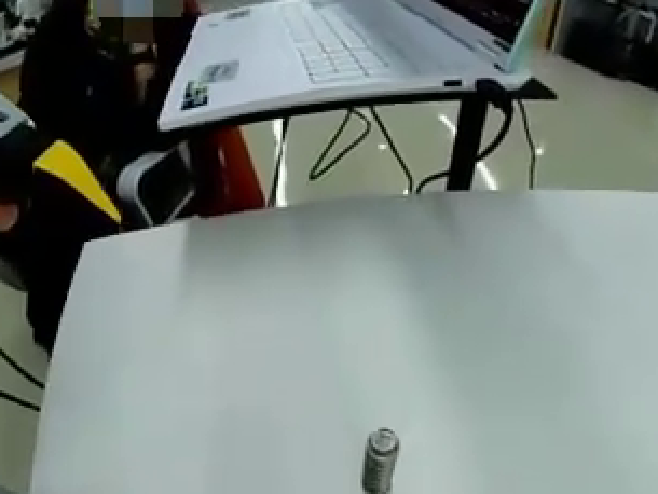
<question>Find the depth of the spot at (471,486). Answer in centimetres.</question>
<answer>It's roughly 22.1 centimetres from the lens.</answer>
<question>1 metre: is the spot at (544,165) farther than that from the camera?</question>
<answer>yes</answer>
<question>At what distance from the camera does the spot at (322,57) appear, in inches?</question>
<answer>13.5 inches, roughly.</answer>
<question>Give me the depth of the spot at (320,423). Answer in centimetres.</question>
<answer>Maybe 25.7 centimetres.</answer>
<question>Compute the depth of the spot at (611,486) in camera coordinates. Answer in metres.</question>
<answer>Estimated at 0.211 metres.</answer>
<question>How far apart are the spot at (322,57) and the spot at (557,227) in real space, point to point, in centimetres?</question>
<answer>I'd say 27.2 centimetres.</answer>
